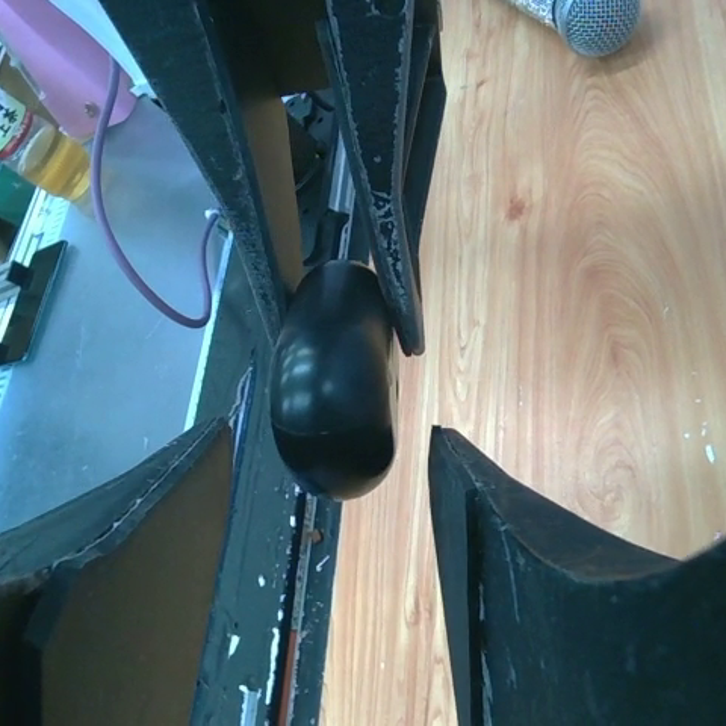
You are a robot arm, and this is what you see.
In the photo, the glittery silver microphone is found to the right of the gripper.
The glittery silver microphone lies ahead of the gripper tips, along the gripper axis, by 0.338 m.
